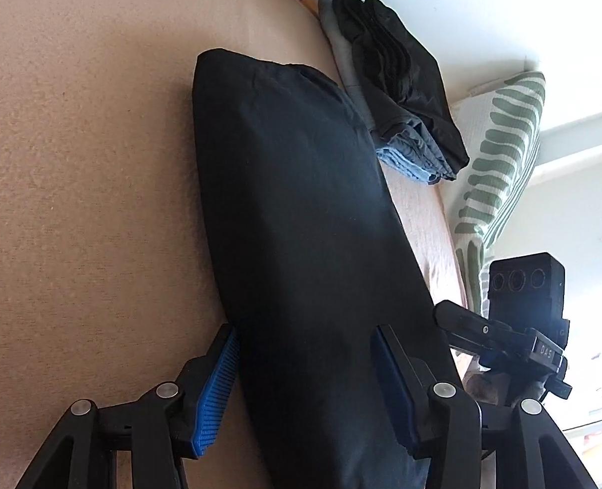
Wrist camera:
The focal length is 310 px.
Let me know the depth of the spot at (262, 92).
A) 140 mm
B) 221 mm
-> A
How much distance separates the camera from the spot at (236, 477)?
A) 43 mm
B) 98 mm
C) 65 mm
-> B
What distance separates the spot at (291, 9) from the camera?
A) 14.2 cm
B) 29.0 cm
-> B
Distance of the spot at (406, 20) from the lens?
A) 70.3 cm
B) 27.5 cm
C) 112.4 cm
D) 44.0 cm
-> D
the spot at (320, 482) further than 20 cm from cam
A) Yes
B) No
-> B
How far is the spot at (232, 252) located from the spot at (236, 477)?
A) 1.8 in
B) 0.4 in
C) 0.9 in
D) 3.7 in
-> D
